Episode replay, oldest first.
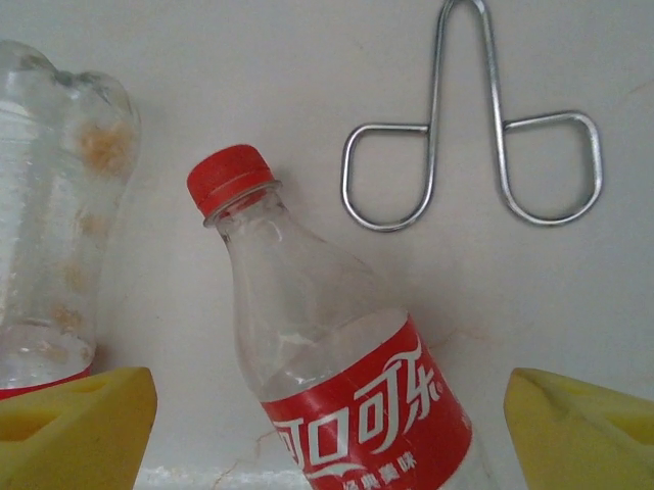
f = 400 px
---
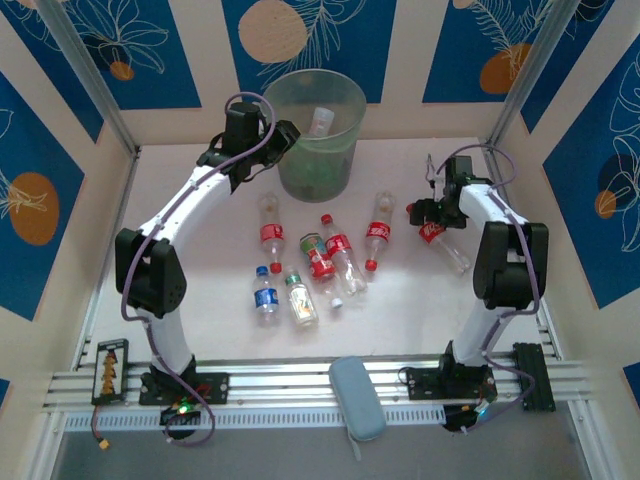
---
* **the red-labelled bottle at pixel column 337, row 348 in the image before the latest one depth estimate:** 122 millimeters.
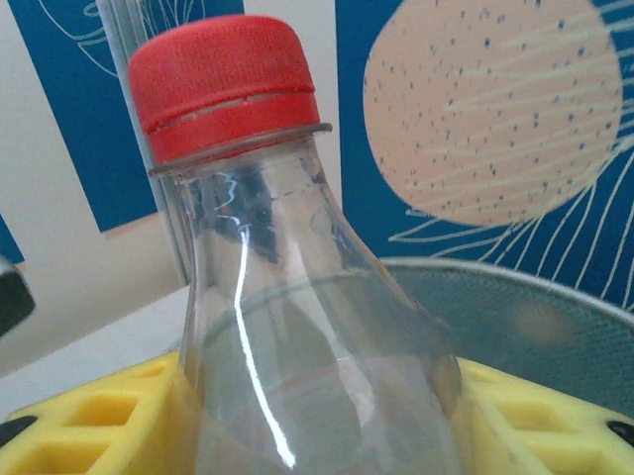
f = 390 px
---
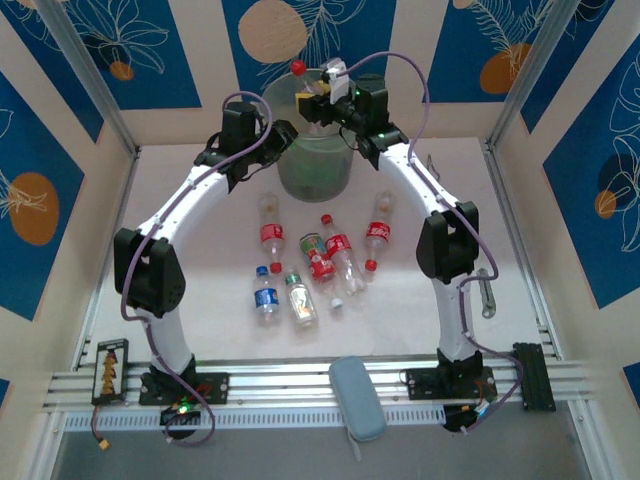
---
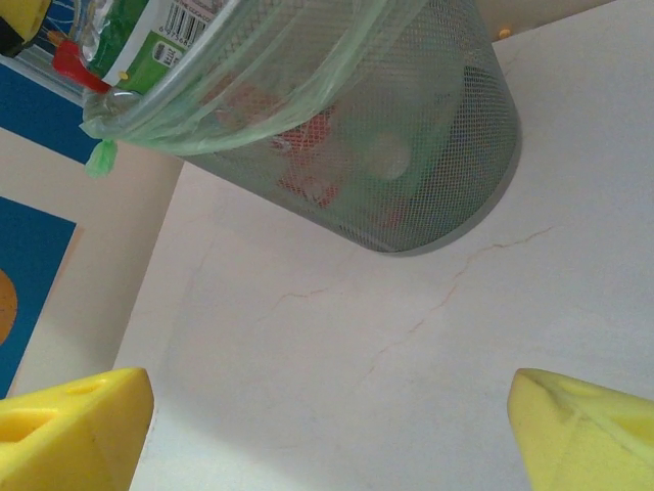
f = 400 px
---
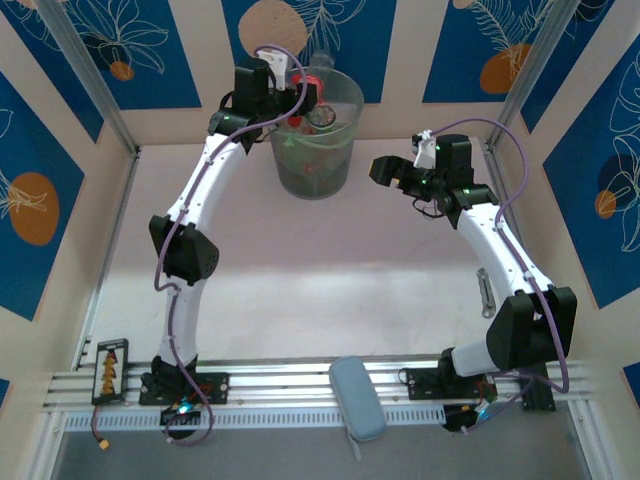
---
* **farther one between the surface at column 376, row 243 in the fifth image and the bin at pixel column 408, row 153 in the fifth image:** The surface at column 376, row 243 in the fifth image.
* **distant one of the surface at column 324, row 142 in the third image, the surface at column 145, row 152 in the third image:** The surface at column 145, row 152 in the third image.
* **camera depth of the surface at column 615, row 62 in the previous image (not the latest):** 334 millimeters.
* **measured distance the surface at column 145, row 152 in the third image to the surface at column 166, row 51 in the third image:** 633 millimeters.
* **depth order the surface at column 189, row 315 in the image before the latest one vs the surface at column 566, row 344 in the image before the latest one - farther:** The surface at column 189, row 315 in the image before the latest one.
